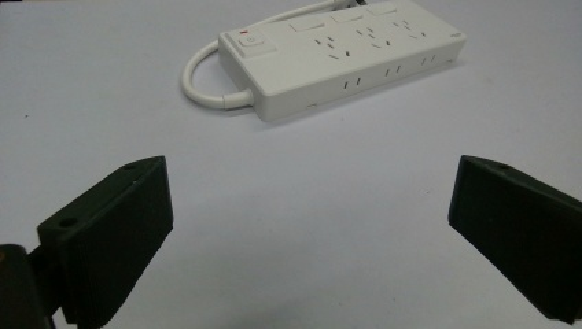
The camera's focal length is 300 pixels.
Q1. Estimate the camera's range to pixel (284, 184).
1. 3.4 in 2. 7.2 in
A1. 2

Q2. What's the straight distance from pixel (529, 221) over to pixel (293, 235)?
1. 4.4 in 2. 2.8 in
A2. 1

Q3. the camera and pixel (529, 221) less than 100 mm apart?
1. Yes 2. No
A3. 1

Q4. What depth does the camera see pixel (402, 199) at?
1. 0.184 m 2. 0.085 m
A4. 1

